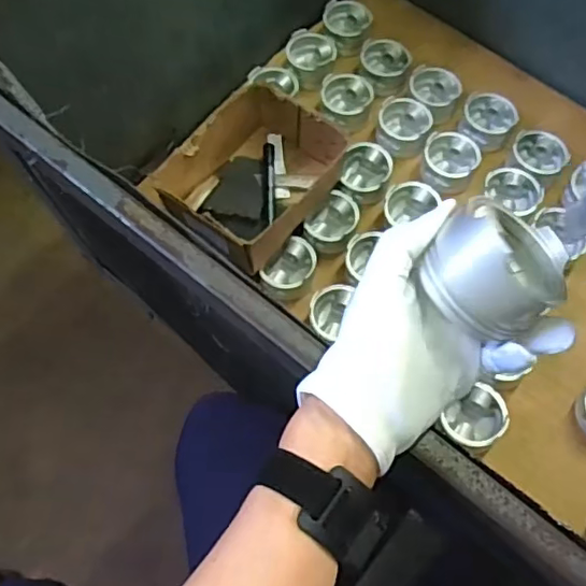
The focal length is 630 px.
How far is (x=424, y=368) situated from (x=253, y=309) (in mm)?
122

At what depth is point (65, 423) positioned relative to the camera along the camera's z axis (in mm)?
1074

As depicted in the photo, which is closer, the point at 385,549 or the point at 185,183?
the point at 385,549

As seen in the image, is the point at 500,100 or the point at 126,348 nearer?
the point at 500,100

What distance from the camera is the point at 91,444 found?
42.36 inches

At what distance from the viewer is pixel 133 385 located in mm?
1102

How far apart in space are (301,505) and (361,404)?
0.198ft

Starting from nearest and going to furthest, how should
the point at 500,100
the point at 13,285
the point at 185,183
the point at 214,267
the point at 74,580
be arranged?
the point at 214,267 < the point at 185,183 < the point at 500,100 < the point at 74,580 < the point at 13,285

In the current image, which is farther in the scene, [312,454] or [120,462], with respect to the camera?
[120,462]

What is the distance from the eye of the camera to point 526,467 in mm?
749

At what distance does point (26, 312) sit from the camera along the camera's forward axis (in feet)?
3.743

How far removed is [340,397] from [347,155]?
2.041 feet

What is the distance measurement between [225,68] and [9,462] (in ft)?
2.358

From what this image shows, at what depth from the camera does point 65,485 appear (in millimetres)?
1055

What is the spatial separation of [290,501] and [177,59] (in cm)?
73.5

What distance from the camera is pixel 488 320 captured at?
13.81 inches

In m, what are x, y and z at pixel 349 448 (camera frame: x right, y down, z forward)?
(0.030, 0.081, 0.327)

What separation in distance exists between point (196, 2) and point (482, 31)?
0.458 m

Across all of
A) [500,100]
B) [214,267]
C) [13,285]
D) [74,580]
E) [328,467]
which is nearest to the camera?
[328,467]

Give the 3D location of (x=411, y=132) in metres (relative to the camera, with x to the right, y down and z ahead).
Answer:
(0.175, -0.237, 0.914)

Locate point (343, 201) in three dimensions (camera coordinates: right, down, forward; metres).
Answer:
(0.070, -0.127, 0.864)

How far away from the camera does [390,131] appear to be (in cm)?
90.3

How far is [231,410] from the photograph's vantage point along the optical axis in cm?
59.2
